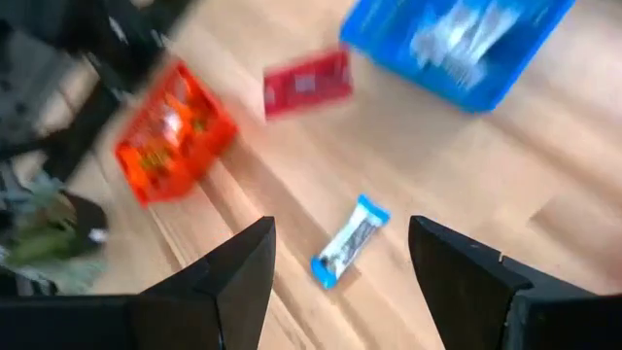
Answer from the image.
Give the depth of the point at x=419, y=180 relative to the camera. Don't use digits.
twelve inches
Need depth of the point at x=276, y=32 from the camera. Don't use digits.
sixteen inches
Please determine how far apart the point at x=140, y=77 and the point at x=464, y=65 are. Don't use digits.
eighteen inches
Please tell me the depth of the point at x=140, y=77 as seen from the camera. Don't use digits.
nineteen inches
Camera-wise, the point at x=278, y=124 or the point at x=464, y=65, which is closer?
the point at x=464, y=65
What's the distance from my viewpoint to the point at x=555, y=121? Don't use digits.
ten inches
